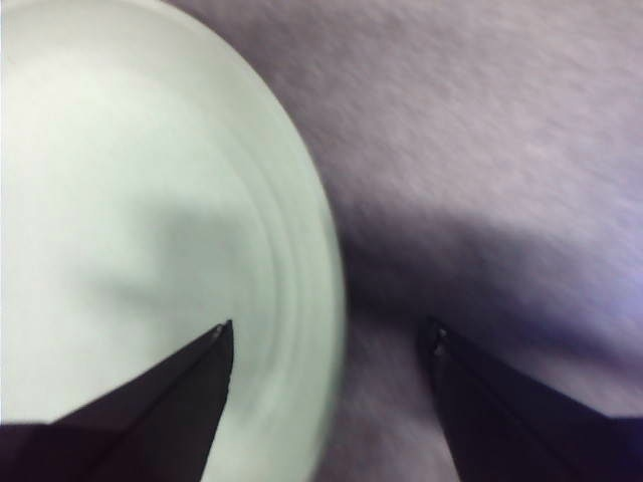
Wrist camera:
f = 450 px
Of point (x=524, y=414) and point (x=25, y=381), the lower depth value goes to point (x=524, y=414).
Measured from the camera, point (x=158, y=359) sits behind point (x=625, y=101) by 5.0 cm.
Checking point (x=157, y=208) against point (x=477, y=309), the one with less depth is point (x=477, y=309).
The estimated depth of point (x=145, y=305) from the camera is 16.5 cm.
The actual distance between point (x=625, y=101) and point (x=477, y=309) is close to 6.5 cm.
